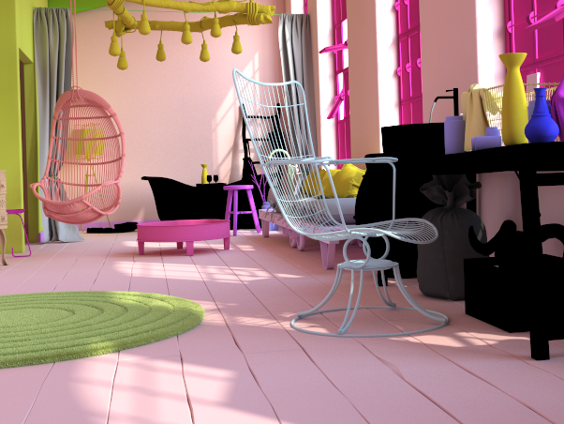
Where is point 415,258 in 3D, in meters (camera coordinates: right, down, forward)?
(0.88, 0.30, 5.46)

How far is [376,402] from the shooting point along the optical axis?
8.69 ft

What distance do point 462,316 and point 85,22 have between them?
908 cm

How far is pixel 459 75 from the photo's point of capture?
5.52m

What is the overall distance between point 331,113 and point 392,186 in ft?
15.2

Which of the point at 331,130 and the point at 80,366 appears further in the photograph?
the point at 331,130

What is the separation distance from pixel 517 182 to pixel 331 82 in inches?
220

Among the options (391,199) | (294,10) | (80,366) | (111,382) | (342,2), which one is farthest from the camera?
(294,10)

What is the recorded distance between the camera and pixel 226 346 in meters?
3.61

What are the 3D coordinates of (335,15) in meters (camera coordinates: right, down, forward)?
(0.65, -2.38, 9.96)

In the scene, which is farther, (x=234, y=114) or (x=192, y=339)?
(x=234, y=114)

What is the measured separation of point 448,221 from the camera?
15.1 ft

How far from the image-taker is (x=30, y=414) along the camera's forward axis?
8.85 ft

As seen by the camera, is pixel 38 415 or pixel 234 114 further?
pixel 234 114

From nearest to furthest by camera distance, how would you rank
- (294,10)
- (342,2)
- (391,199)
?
(391,199), (342,2), (294,10)

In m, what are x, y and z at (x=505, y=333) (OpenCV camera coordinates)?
(0.98, 0.53, 3.63)

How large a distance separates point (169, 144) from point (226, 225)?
4.41m

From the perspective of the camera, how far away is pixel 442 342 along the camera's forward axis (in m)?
3.49

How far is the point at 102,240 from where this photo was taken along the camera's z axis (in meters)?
9.88

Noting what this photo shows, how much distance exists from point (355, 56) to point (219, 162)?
4316 millimetres

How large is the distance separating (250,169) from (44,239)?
3350 millimetres

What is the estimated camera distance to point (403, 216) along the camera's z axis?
5361 mm

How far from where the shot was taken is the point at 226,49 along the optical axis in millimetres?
12086
